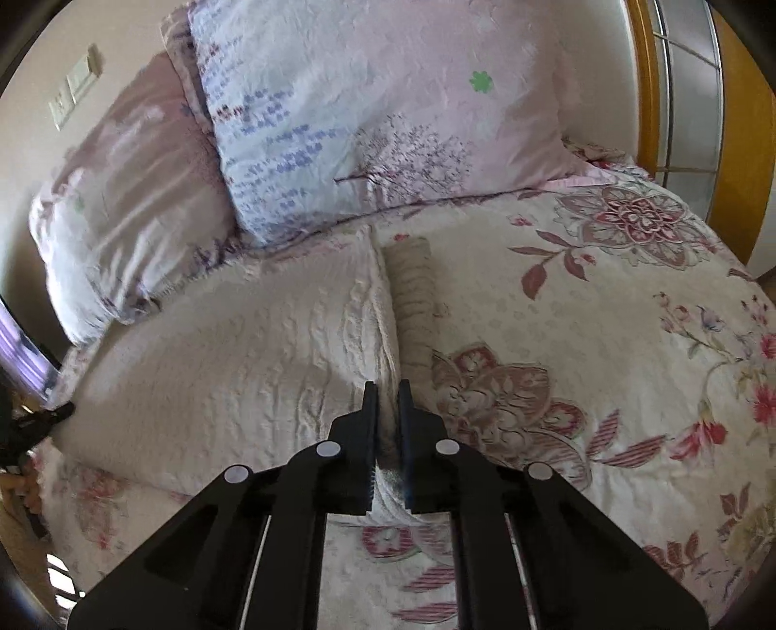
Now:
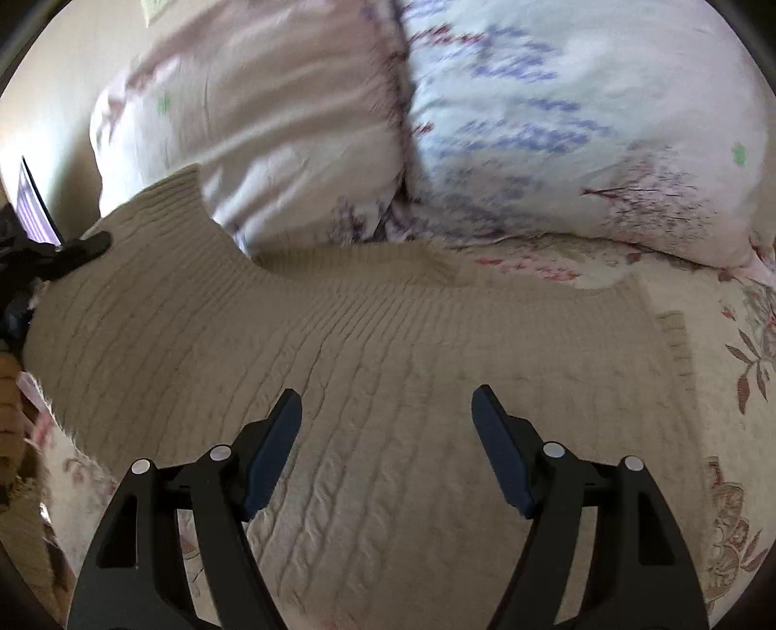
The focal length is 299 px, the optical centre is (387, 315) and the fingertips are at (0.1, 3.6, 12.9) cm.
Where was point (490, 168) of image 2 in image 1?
[269, 193]
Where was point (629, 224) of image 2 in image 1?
[389, 189]
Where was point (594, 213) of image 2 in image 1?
[353, 194]
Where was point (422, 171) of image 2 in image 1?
[236, 209]
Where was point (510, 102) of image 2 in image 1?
[266, 144]
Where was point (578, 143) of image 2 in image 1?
[317, 151]
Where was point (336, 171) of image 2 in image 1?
[185, 227]
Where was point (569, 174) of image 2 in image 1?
[320, 174]
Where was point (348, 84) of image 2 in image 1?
[182, 165]
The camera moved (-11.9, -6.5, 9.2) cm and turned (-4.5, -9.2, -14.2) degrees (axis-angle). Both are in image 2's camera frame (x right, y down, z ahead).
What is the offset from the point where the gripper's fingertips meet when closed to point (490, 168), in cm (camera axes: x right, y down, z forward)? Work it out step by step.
In image 1: (269, 193)
Lens distortion: too large to triangulate
Depth ~ 19.4 cm
Right of the camera ~ 7.6 cm
Down from the camera ~ -11.0 cm
From the fingertips = (right, down, depth) - fingertips = (7.6, -11.0, 19.4) - (0.1, 3.6, 12.9) = (7.5, -14.6, 6.5) cm
Between the fingers? no
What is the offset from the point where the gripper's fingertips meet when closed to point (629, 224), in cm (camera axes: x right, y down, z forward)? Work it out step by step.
In image 1: (389, 189)
Lens distortion: too large to triangulate
Depth ~ 17.8 cm
Right of the camera ~ 20.0 cm
Down from the camera ~ -7.5 cm
From the fingertips = (right, down, depth) - fingertips = (20.0, -7.5, 17.8) - (0.1, 3.6, 12.9) = (19.9, -11.1, 4.9) cm
Between the fingers? no
